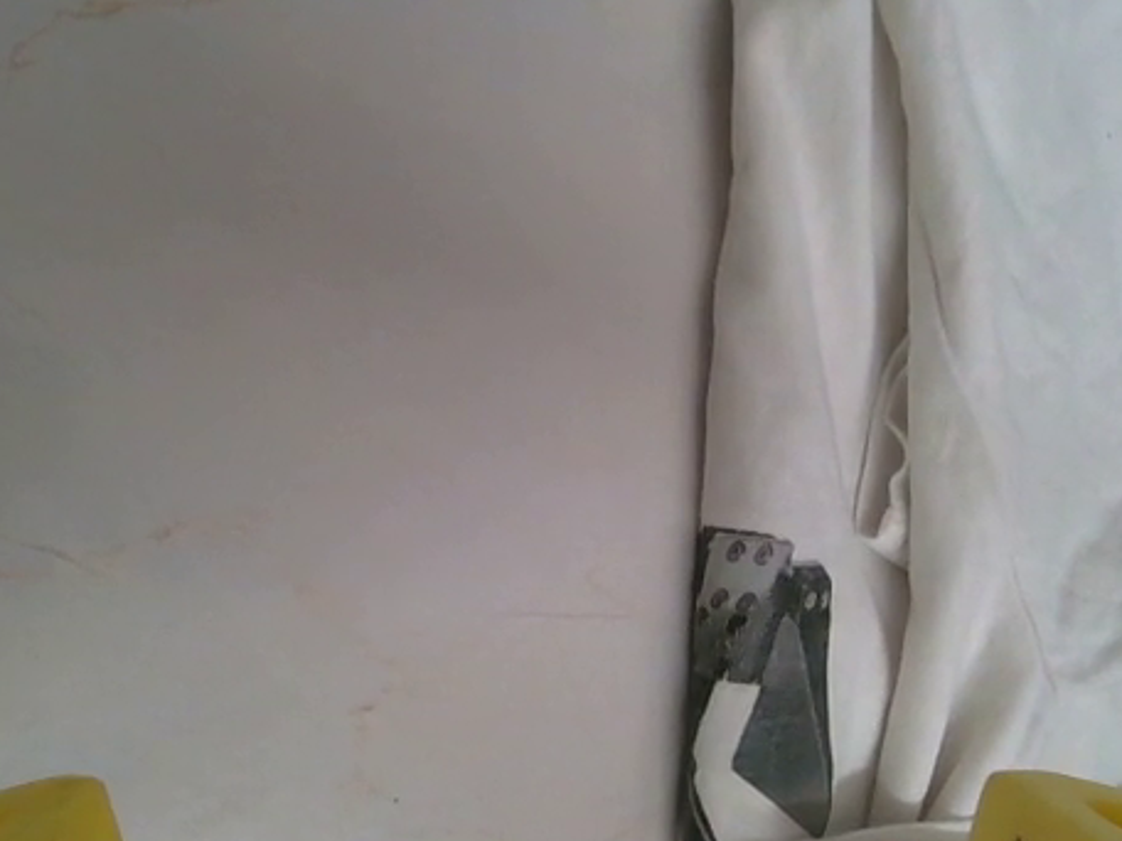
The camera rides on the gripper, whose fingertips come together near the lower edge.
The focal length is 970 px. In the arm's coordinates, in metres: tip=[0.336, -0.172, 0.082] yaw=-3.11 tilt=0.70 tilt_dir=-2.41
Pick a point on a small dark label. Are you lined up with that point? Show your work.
Small dark label: at (761, 699)
Going straight down, the gripper lands at: (314, 687)
Offset right in the picture ≈ 0.085 m
Offset up in the picture ≈ -0.012 m
Picture right, in the arm's axes = (cos(yaw), sin(yaw)) = (cos(-3.11), sin(-3.11)) = (-1.000, -0.032)
Picture up, in the arm's axes = (-sin(yaw), cos(yaw)) = (0.032, -1.000)
Move = offset right × picture right + offset up × picture up = 0.085 × (-1.000, -0.032) + (-0.012) × (0.032, -1.000) = (-0.085, 0.009) m
New position = tip + move = (0.336, -0.172) + (-0.085, 0.009) = (0.251, -0.163) m
Length of the move = √((-0.085)² + 0.009²) = 0.085 m
Lined up (within 0.02 m)? 0.085 ≥ 0.02, so no
